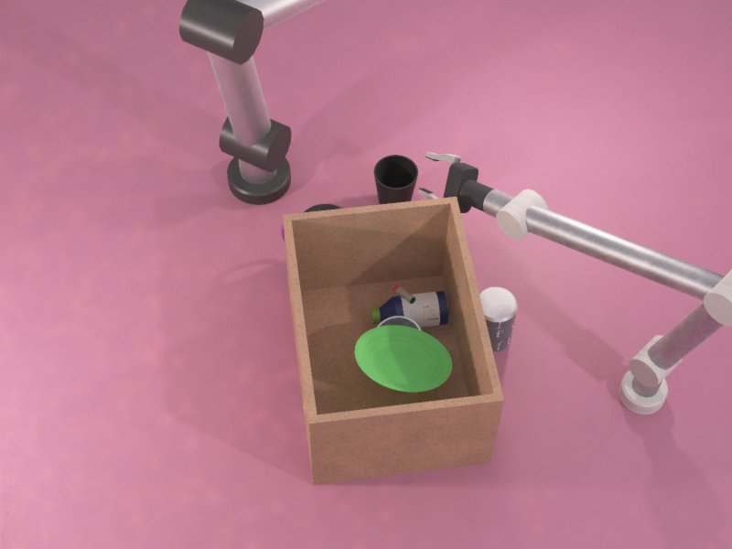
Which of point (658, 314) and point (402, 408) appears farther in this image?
point (658, 314)

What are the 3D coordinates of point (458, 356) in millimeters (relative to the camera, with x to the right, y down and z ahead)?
(165, 146, 2101)

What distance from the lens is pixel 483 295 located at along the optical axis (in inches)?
80.61

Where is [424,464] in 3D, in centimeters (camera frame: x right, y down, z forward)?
(9.6, 31.4, 195.4)

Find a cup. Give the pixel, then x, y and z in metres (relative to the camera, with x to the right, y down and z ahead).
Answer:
(395, 178), at (0.057, -0.185, 2.282)

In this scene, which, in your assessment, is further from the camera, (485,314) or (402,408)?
(485,314)

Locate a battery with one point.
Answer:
(403, 294)

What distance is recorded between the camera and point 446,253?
6.984 ft

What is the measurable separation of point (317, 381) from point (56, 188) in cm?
67.4

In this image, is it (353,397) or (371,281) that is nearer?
(353,397)

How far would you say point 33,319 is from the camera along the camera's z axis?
7.021 ft

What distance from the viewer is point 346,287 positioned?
85.93 inches

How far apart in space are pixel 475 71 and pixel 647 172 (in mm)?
427

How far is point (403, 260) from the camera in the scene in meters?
2.14

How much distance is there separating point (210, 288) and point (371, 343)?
0.35 metres

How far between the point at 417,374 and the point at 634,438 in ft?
1.27

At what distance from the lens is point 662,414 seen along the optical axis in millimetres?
2042

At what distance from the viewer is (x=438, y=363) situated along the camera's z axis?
2015 mm

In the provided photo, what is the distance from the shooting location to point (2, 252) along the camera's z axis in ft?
7.30
